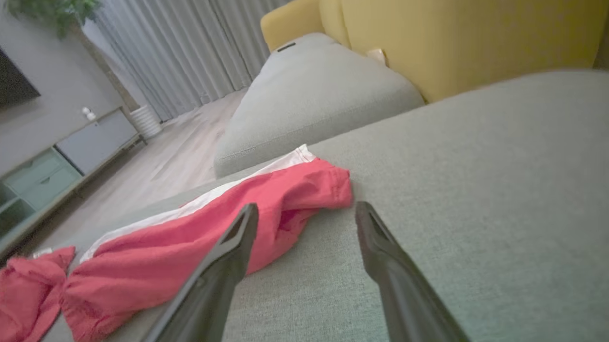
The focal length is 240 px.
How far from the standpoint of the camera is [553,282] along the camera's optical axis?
0.123 m

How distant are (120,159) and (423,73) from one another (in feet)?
10.800

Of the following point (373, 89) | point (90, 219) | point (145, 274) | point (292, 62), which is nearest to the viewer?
point (145, 274)

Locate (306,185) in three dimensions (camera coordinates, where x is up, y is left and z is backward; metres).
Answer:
(-0.013, -0.002, -0.209)

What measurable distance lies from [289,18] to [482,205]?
9.172ft

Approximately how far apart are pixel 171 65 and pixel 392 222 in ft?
13.471

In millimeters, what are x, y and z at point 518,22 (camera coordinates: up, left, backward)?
(259, -370, -418)

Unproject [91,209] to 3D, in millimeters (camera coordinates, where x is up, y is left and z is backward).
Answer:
(-286, 1597, -1735)

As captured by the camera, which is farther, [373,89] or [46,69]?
[46,69]

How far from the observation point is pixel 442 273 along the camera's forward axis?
0.148 meters

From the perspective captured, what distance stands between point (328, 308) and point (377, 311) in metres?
0.032

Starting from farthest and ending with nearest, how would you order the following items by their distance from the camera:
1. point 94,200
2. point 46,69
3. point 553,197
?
point 46,69 → point 94,200 → point 553,197

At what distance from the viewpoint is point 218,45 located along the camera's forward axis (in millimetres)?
3371

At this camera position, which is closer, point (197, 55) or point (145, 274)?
point (145, 274)

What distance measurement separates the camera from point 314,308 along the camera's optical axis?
0.156 meters

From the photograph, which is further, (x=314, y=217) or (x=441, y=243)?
(x=314, y=217)

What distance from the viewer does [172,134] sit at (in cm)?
279.6

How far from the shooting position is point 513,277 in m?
0.133

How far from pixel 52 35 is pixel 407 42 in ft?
11.959

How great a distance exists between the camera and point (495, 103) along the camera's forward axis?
11.72 inches

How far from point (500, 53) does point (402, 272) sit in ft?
1.837

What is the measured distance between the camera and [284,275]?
7.30 inches

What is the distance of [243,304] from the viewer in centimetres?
17.7
